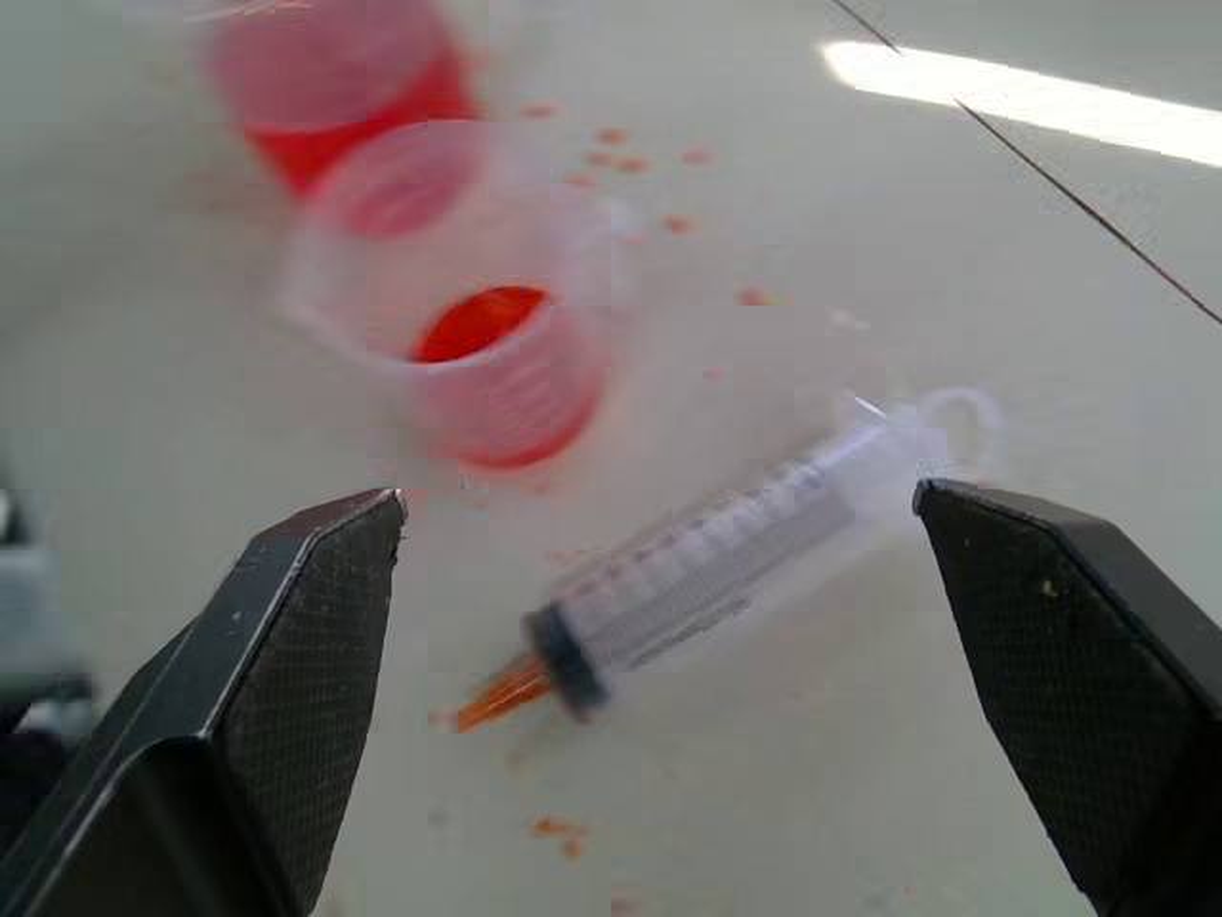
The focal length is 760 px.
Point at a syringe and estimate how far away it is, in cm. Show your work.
Pixel: (673, 591)
Endpoints: (690, 512), (756, 617)
Span in pixels = √((756 - 690)² + (617 - 512)²) = 124 px
Physical span ≈ 3.8 cm
Depth = focal length × physical span / span in pixels = 760 × 3.8 / 124 = 23.3 cm
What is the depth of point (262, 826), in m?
0.061
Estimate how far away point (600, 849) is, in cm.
21.4
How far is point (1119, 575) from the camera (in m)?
0.068
